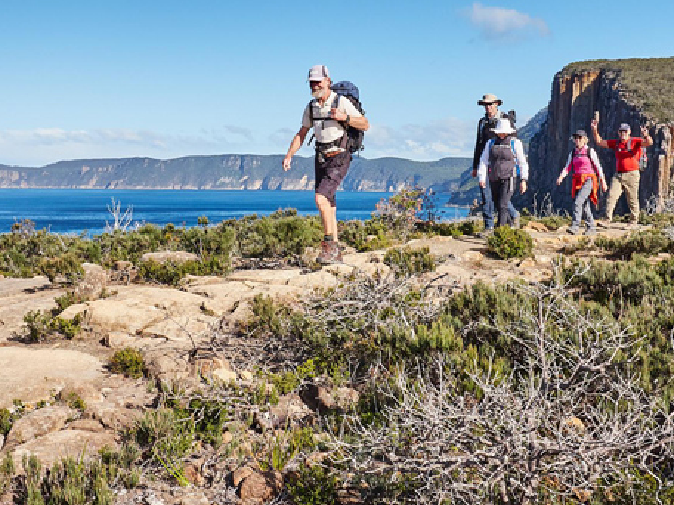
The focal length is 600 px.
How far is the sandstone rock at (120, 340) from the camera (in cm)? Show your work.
Opposite edges: (101, 342), (139, 338)
Real span: about 37.1 cm
Span in pixels = sqrt((139 - 101)^2 + (342 - 338)^2) = 38 px
Distance from the camera = focal length * real span / span in pixels = 600 * 37.1 / 38 = 585.8 cm
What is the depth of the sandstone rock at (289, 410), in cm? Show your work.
Opposite edges: (270, 410), (313, 410)
Real span: about 30.9 cm
Span in pixels = 313 - 270 = 43 px
Distance from the camera = focal length * real span / span in pixels = 600 * 30.9 / 43 = 431.2 cm
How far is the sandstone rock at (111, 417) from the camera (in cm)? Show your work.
Opposite edges: (86, 409), (134, 422)
Real span: about 36.1 cm
Span in pixels = sqrt((134 - 86)^2 + (422 - 409)^2) = 50 px
Distance from the camera = focal length * real span / span in pixels = 600 * 36.1 / 50 = 433.2 cm
